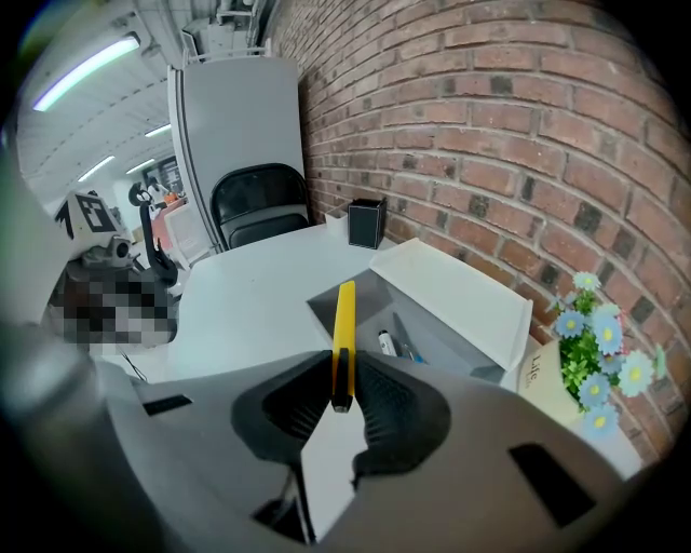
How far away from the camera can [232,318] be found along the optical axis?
26.6cm

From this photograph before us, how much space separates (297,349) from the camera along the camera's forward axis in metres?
0.22

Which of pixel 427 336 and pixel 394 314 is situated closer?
pixel 427 336

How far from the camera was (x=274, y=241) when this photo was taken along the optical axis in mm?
508

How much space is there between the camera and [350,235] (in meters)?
0.46

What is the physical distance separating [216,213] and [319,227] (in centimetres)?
46.4

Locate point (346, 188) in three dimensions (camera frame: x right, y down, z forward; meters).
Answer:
(-0.003, -0.341, 0.611)

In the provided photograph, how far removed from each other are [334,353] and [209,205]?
78.9cm

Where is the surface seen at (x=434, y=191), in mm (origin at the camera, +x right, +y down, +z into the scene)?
(201, -187, 323)

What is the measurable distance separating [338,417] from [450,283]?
235mm

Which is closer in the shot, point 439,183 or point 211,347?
point 211,347

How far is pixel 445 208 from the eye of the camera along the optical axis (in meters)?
0.32

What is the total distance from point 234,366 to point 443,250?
47.5 cm

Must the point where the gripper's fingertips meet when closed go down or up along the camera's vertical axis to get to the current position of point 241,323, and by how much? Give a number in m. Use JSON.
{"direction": "down", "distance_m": 0.037}

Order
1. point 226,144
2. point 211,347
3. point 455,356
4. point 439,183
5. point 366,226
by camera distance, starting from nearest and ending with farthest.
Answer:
point 455,356 → point 211,347 → point 439,183 → point 366,226 → point 226,144

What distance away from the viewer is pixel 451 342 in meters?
0.19

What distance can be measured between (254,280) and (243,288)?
0.109 ft

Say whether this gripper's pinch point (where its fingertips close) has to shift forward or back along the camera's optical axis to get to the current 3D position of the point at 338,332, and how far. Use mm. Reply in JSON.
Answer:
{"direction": "forward", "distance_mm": 19}

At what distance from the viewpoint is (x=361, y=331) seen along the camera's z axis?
0.24 metres

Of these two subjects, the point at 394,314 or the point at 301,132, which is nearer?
the point at 394,314

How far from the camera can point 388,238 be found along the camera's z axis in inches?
20.14

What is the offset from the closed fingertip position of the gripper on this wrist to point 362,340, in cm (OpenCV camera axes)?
(3.0, 4.6, 12.3)

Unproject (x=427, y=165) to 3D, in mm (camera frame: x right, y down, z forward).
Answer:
(183, -246, 310)

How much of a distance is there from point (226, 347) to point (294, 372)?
0.776 feet

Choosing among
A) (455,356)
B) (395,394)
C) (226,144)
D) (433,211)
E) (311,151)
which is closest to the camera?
(395,394)

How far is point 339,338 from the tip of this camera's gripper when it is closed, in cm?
1.6

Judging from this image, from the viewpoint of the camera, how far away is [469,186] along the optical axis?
253 millimetres
